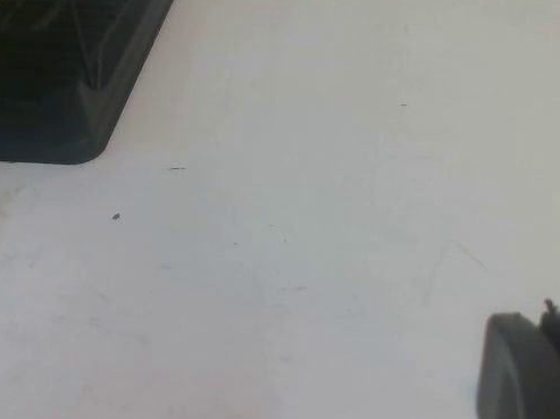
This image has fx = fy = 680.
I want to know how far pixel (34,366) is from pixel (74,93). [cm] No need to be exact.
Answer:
15
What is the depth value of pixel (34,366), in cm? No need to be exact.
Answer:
27
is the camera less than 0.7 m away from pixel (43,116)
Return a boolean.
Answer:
True
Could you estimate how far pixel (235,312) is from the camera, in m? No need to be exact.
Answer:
0.29
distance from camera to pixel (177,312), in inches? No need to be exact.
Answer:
11
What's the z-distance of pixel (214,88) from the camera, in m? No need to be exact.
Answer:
0.44
